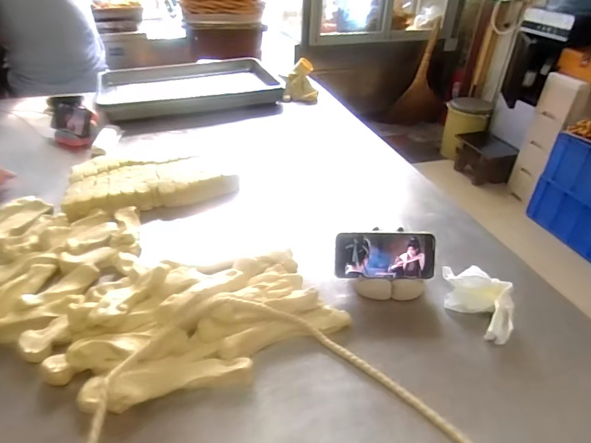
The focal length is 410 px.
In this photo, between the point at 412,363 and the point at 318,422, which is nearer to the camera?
the point at 318,422

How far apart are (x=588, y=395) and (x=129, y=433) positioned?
557mm

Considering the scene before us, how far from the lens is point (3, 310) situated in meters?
0.573

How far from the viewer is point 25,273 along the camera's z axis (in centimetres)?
63.8

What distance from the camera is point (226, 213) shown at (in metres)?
0.869

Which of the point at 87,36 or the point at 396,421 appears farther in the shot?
the point at 87,36

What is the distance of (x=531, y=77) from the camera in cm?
218.9

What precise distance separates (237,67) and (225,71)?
0.164 ft

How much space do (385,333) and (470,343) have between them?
0.115 m

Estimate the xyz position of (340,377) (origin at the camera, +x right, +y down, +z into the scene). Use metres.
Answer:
(0.057, 0.200, 0.526)

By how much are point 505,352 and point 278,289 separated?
1.056ft

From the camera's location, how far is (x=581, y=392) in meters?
0.530

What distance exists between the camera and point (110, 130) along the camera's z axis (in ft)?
3.657

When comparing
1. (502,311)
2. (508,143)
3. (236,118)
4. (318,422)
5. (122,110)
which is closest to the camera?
(318,422)

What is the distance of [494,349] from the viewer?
0.573 meters

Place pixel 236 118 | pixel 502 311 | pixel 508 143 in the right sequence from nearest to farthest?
pixel 502 311 < pixel 236 118 < pixel 508 143

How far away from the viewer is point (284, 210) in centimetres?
88.3

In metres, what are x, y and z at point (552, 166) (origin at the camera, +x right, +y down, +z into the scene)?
(1.217, -0.262, 1.995)

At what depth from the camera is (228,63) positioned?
1.606 meters

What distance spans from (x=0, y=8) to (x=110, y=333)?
1.552 m

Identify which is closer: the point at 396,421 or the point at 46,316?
the point at 396,421

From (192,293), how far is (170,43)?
1.914 m

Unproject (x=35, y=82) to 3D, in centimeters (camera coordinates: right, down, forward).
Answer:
(-102.7, -55.0, 156.6)
